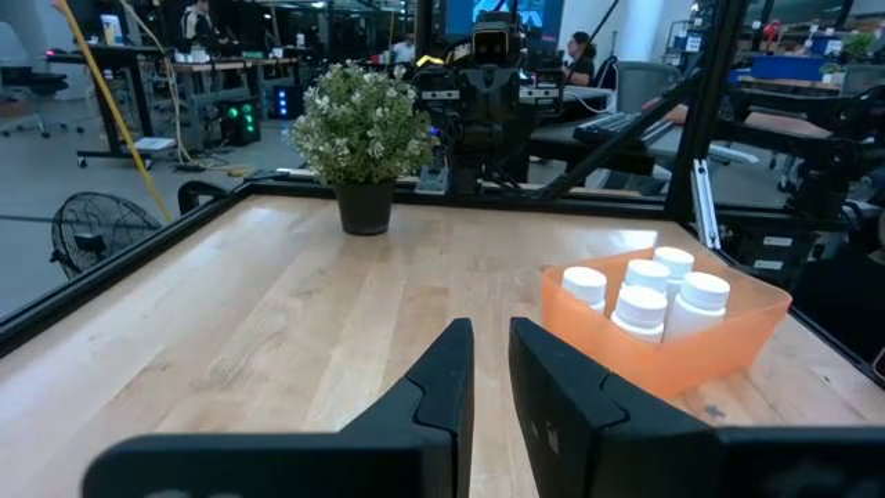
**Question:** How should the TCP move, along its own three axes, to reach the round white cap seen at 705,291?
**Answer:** The gripper should go 19.9 cm to the right, 9.5 cm down and 23.2 cm forward.

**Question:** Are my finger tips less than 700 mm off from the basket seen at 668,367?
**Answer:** yes

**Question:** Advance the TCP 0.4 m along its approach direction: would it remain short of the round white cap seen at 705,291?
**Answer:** no

